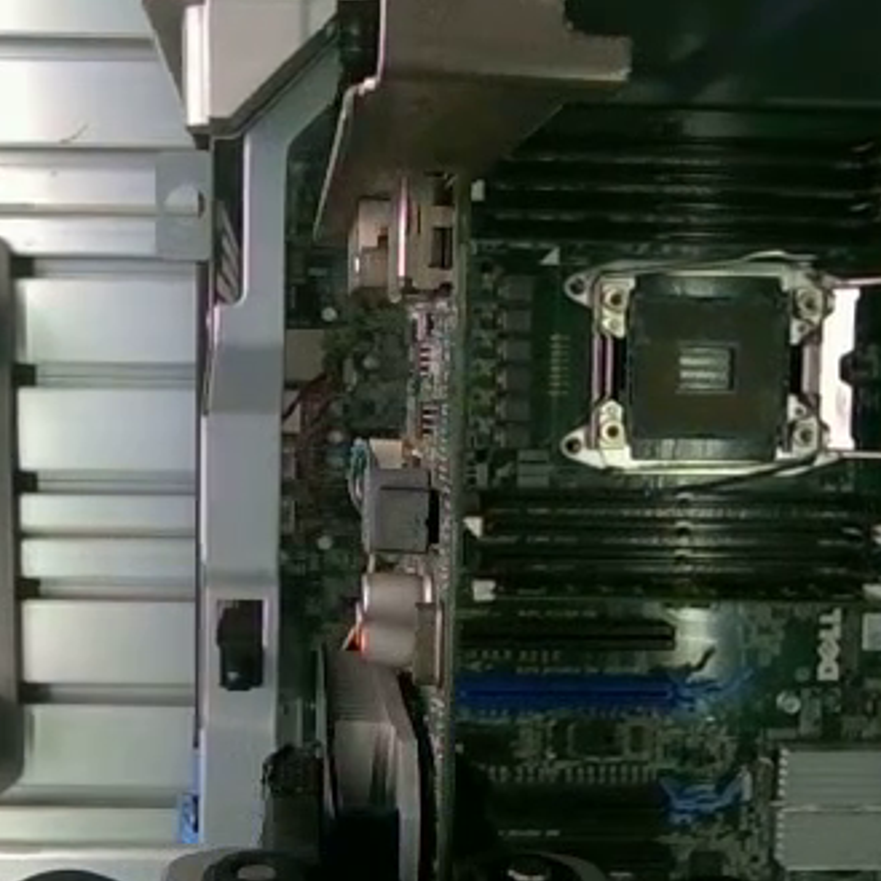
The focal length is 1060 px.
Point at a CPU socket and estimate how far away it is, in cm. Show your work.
Pixel: (705, 349)
Endpoints: (594, 365), (819, 369)
Size in the image = √((819 − 594)² + (369 − 365)²) = 225 px
Real size ≈ 7.9 cm
Depth = focal length × real size / size in the image = 1060 × 7.9 / 225 = 37.2 cm
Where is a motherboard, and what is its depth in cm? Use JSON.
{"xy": [686, 459], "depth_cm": 37.5}
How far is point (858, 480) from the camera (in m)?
0.378
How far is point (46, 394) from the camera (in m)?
0.391
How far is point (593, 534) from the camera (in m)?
0.376
